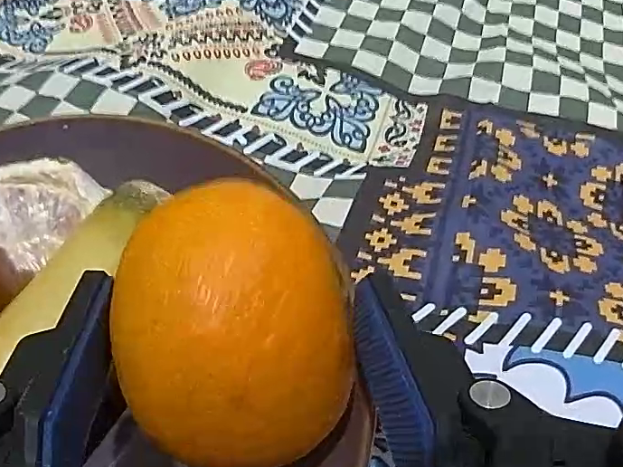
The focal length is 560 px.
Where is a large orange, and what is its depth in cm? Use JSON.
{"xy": [231, 305], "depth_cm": 9.5}
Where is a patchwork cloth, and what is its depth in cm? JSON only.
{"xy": [512, 109], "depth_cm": 22.7}
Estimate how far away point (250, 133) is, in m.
0.23
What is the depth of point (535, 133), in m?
0.21
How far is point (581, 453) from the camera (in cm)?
6.3
